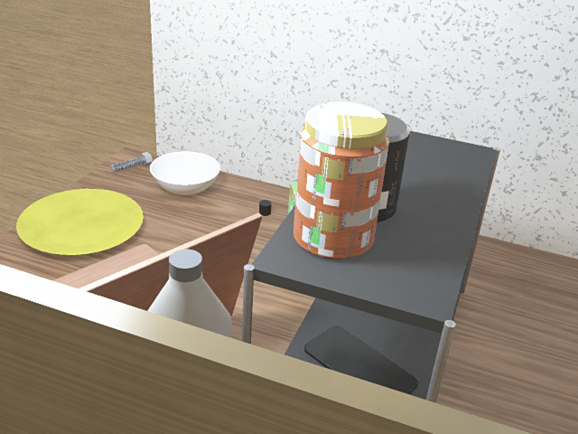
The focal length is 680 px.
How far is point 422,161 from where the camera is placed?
935 mm

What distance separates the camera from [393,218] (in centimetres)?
80.6

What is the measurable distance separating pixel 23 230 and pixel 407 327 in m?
0.66

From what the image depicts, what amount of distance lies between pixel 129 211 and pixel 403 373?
587 millimetres

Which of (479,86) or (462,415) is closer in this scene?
(462,415)

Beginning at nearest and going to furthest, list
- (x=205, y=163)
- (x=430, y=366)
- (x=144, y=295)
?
(x=144, y=295), (x=430, y=366), (x=205, y=163)

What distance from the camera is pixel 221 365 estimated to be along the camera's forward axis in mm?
362

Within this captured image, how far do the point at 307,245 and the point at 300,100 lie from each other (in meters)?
0.77

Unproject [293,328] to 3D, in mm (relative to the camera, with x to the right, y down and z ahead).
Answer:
(7, 166, 1021)

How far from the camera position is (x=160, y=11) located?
57.40 inches

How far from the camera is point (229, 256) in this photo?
0.90m

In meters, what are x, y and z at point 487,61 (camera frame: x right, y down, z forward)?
(0.365, -0.287, 1.262)

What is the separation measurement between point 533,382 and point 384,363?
0.702 ft

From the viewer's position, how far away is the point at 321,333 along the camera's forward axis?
995 mm

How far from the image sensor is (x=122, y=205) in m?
1.25

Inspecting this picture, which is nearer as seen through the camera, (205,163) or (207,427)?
(207,427)

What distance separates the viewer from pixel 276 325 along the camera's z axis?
1.03 m
